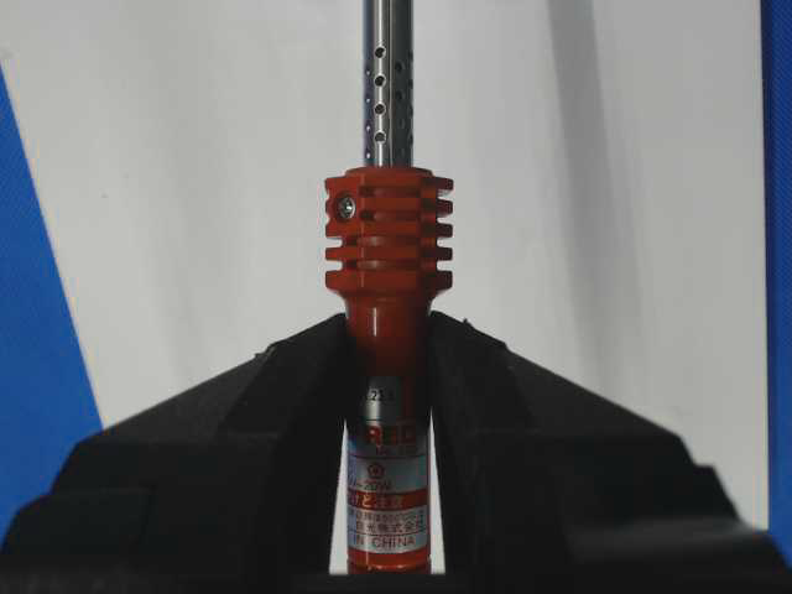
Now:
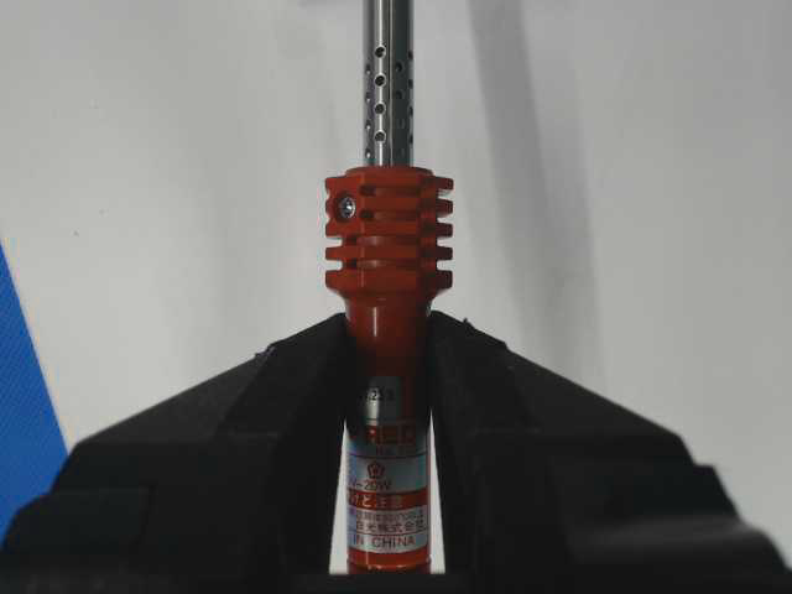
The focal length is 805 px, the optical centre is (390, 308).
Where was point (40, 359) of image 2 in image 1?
[71, 310]
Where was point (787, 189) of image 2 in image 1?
[718, 156]
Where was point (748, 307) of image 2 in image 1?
[690, 261]
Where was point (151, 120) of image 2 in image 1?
[170, 98]
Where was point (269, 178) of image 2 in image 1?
[270, 148]
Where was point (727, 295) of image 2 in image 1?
[671, 250]
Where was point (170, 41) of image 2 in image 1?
[187, 30]
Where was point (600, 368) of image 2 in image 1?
[563, 317]
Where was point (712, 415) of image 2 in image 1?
[664, 360]
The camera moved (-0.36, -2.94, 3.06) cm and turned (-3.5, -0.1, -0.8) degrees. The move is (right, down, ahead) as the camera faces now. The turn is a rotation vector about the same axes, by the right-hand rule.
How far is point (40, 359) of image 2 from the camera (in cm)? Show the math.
Same point in image 1: (71, 310)
Lens distortion: small
With the camera's turn undone = (71, 310) rotated by (3.5, 0.1, 0.8) degrees = (72, 256)
Parallax in y = 256 − 359 = -103 px
Pixels from centre = 256 − 308 = -52 px
Depth = (focal length × move down − pixels from centre × move ahead) / parallax = (805 × (-2.94) − (-52) × 3.06) / (-103) = (-2366.7 − (-159.12)) / (-103) = -2207.58 / (-103) = 21.4 cm
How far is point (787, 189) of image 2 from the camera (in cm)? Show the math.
Same point in image 1: (718, 156)
Lens distortion: small
With the camera's turn undone = (718, 156) rotated by (3.5, 0.1, 0.8) degrees = (727, 109)
Parallax in y = 109 − 189 = -80 px
Pixels from centre = 109 − 308 = -199 px
Depth = (focal length × move down − pixels from centre × move ahead) / parallax = (805 × (-2.94) − (-199) × 3.06) / (-80) = (-2366.7 − (-608.94)) / (-80) = -1757.76 / (-80) = 22.0 cm
